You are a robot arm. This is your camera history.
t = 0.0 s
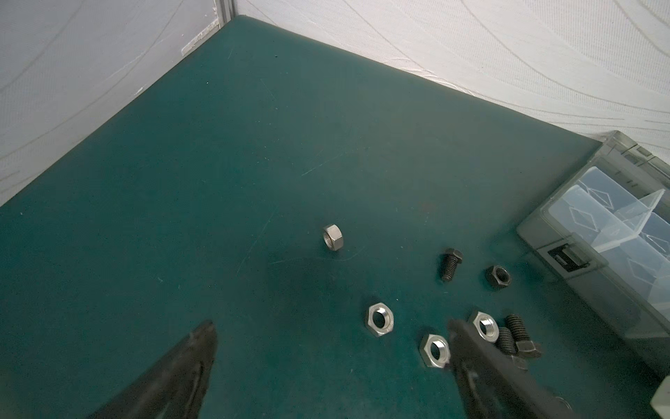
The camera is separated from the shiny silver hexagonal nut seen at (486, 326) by 22.5 cm.
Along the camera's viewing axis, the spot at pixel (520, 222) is 31.1 cm out.
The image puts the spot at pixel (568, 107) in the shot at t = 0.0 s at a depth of 43.2 cm.
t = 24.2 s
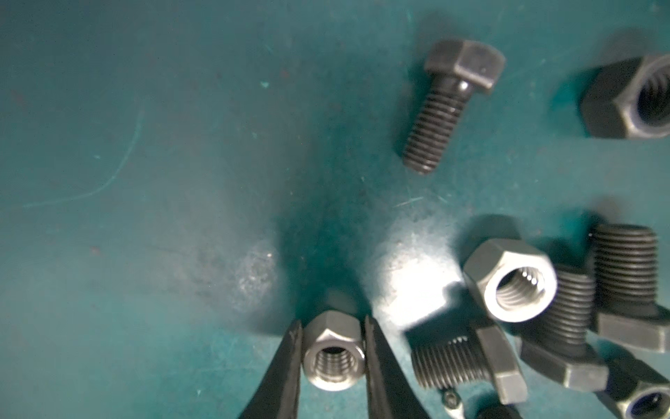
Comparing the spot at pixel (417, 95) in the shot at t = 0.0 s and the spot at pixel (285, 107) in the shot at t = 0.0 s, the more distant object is the spot at pixel (417, 95) in the shot at t = 0.0 s.
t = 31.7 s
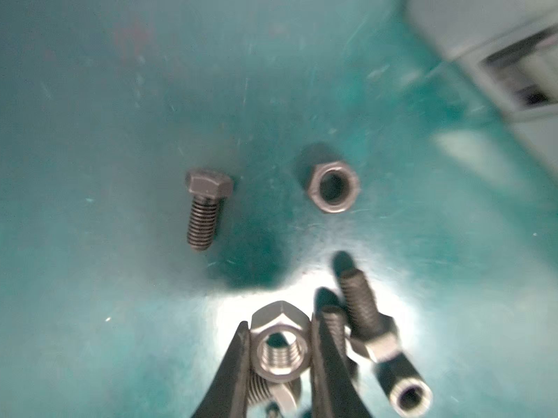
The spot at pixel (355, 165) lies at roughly 11.0 cm from the camera.
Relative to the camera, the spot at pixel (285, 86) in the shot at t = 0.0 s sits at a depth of 38.3 cm.
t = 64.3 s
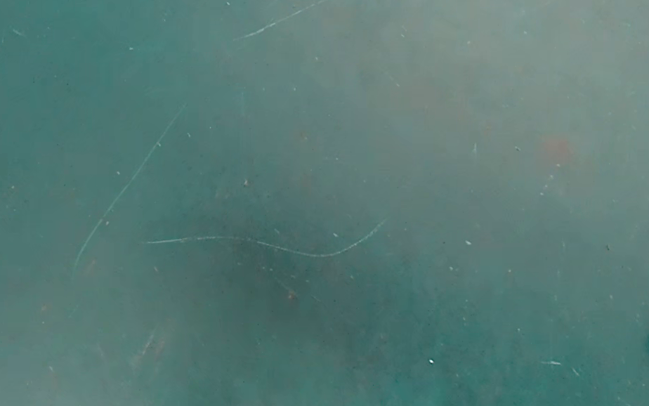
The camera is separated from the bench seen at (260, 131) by 22.7 cm.
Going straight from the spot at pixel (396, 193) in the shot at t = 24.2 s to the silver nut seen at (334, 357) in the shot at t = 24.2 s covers 6.4 cm.
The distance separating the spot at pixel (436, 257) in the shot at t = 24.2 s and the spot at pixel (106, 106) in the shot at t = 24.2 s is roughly 12.2 cm.
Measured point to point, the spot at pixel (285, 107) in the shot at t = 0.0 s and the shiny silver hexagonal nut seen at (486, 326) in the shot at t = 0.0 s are 35.7 cm apart.
